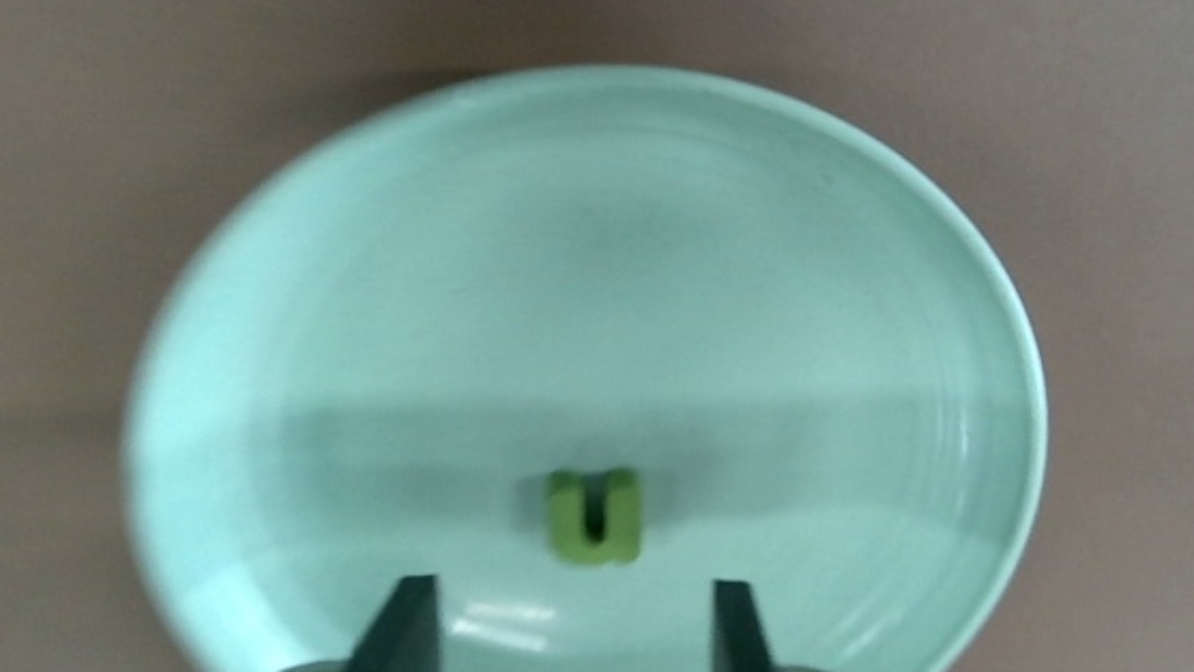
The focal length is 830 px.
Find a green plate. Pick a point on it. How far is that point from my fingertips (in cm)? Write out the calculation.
Where the fingertips would meet: at (579, 623), depth ≈ 16.4 cm
Green plate: at (329, 299), depth ≈ 17.6 cm
Forward = object depth - fingertip depth = 17.6 - 16.4 = 1.2 cm
Right of the fingertips ≈ -5.4 cm
Down from the fingertips ≈ -6.4 cm
Distance = √(forward² + right² + down²) = √(1.2² + (-5.4)² + (-6.4)²) = 8.5 cm
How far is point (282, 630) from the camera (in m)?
0.201
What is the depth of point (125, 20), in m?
0.157
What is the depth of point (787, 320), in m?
0.188
